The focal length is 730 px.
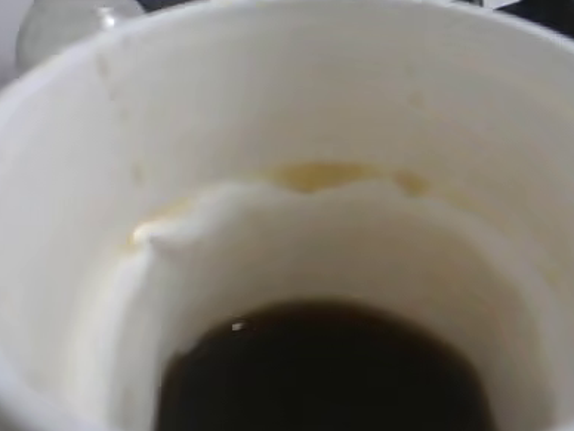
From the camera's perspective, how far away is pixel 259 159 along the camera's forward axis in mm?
112

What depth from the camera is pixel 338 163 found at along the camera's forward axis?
0.372 ft

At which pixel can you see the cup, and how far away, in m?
(318,159), 0.113 m

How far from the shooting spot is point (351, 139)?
11.1 centimetres

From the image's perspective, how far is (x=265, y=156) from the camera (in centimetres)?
11.2

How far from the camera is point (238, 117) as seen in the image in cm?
10.7

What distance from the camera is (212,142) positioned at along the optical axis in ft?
0.352

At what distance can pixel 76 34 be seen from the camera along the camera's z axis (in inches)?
10.72
